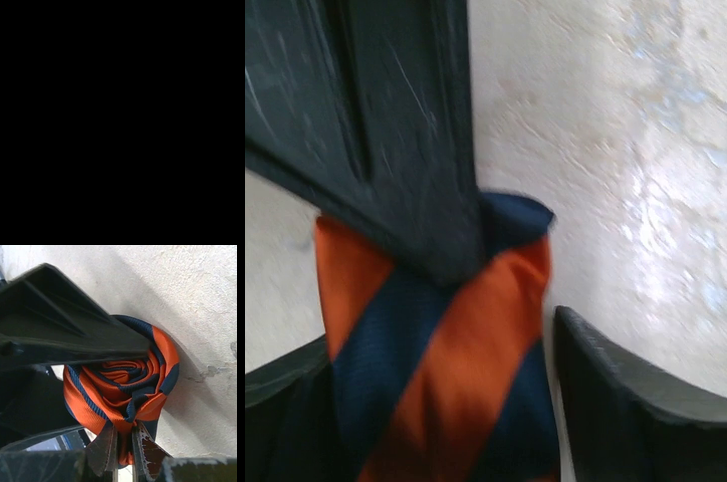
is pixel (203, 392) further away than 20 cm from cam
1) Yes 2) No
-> 2
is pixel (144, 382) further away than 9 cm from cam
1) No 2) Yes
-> 2
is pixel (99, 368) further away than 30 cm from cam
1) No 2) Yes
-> 1
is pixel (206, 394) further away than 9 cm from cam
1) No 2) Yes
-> 2
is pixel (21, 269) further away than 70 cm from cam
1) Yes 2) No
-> 2
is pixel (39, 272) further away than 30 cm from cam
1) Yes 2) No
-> 2
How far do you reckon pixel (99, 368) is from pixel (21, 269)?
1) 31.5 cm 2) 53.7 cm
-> 1
